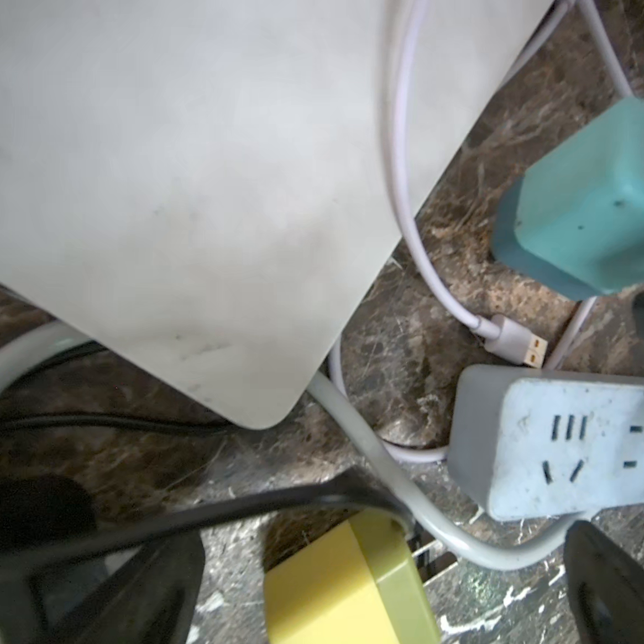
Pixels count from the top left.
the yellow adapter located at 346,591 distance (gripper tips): 2.3 cm
